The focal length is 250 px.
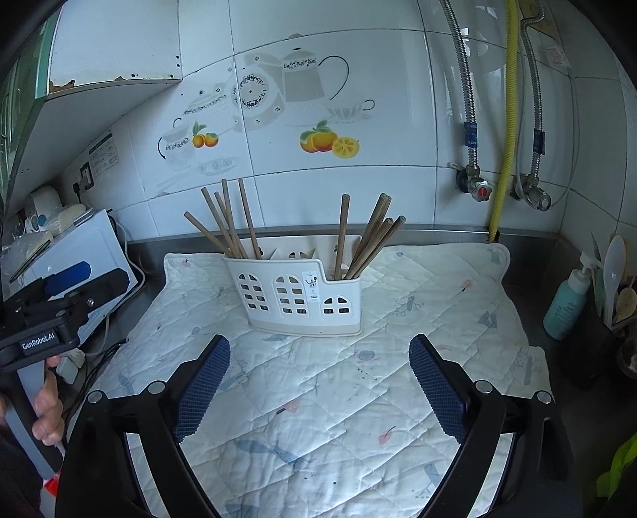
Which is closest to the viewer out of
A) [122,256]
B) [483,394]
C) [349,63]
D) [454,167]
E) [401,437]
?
[483,394]

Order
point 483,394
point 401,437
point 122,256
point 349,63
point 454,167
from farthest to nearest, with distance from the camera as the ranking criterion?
point 122,256
point 454,167
point 349,63
point 401,437
point 483,394

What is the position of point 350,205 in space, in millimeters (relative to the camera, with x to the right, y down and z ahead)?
(59, -117, 428)

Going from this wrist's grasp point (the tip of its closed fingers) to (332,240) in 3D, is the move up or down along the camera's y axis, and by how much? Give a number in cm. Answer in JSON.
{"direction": "up", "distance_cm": 8.1}

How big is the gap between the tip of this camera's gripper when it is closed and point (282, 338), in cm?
26.9

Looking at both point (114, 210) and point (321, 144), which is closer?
point (321, 144)

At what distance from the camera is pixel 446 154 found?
33.6cm

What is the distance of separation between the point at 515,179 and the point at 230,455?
2.006ft

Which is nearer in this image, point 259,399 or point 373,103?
point 259,399

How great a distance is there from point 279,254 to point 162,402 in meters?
0.321

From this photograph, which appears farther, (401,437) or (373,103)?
(373,103)

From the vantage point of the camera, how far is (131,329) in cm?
43.9

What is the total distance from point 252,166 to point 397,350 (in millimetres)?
402

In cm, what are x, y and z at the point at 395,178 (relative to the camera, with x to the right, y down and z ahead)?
(13.3, -15.7, 38.3)

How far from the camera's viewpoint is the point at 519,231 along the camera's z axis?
1.161 ft

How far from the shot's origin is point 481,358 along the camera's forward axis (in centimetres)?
28.4

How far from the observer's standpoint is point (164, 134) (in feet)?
1.299

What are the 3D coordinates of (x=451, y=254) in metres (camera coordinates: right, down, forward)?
(0.242, -0.030, 0.396)

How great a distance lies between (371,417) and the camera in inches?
9.93

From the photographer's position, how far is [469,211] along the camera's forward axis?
14.95 inches

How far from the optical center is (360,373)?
0.310 m

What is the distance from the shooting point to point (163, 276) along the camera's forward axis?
2.006 ft

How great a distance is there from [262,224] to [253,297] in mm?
183

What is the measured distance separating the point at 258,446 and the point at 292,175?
424 millimetres

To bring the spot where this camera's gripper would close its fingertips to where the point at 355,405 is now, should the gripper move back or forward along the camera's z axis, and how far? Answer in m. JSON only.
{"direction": "forward", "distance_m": 0.140}

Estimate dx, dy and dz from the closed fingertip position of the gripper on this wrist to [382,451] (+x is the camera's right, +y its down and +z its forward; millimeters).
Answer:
(71, 165, 83)

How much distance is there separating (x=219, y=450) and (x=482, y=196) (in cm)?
50.1
